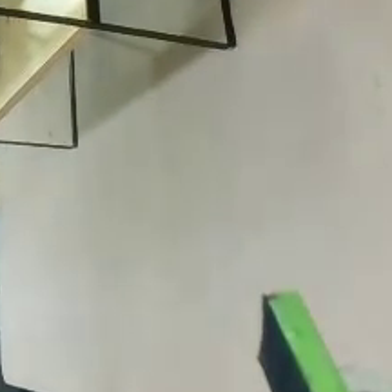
Q: What is the depth value of pixel x=331, y=211? A rough figure will do. Spell it out.
A: Fifty-three centimetres.
Q: Report the depth value at pixel x=287, y=125. A rough figure will do. Spell it out.
A: Fifty-seven centimetres.
Q: is pixel x=354, y=238 closer than 30 centimetres to the camera
Answer yes or no.
A: No.
Q: Tell which is farther away: pixel x=240, y=44 or pixel x=385, y=35.
A: Pixel x=240, y=44.
